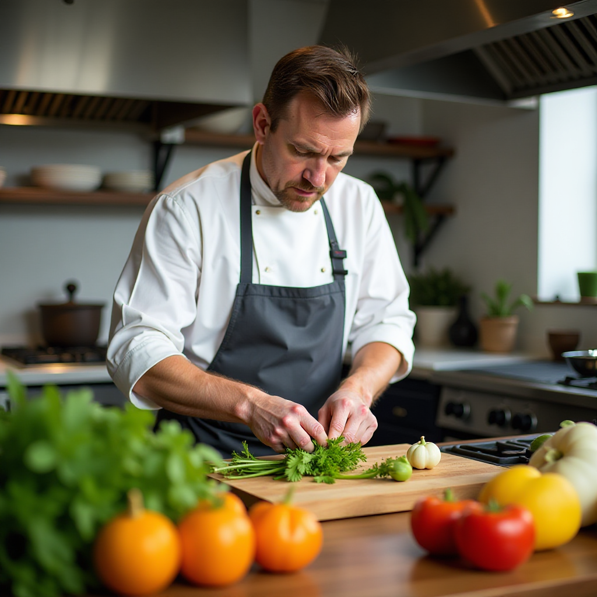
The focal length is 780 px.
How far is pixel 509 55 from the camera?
2773 mm

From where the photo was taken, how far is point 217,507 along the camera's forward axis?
891 mm

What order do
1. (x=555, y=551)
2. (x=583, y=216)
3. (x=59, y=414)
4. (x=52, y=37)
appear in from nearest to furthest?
(x=59, y=414) < (x=555, y=551) < (x=52, y=37) < (x=583, y=216)

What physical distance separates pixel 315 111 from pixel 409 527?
926 mm

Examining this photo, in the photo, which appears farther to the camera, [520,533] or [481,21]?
[481,21]

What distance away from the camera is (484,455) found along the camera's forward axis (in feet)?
5.21

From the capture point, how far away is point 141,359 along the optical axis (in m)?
1.69

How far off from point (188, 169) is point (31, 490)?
9.91ft

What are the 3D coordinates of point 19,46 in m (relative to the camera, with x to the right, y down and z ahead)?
(-0.96, -0.87, 2.69)

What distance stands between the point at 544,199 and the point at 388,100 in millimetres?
1184

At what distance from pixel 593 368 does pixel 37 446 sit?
211 centimetres

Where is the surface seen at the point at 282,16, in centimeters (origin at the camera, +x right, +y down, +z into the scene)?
(-8, -141, 389)

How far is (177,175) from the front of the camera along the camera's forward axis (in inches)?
146

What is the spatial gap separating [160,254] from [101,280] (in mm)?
1832

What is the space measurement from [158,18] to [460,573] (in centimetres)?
246

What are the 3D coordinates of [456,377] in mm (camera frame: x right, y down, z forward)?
(593, 296, 2916)

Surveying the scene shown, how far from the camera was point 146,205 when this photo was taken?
3.59 metres

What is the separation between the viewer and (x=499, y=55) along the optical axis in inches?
110

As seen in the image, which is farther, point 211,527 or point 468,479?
point 468,479

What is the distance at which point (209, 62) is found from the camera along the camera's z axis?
2910 millimetres

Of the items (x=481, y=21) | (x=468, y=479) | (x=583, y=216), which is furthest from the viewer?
(x=583, y=216)

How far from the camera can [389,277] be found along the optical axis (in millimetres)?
2219

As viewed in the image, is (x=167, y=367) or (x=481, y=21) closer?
(x=167, y=367)
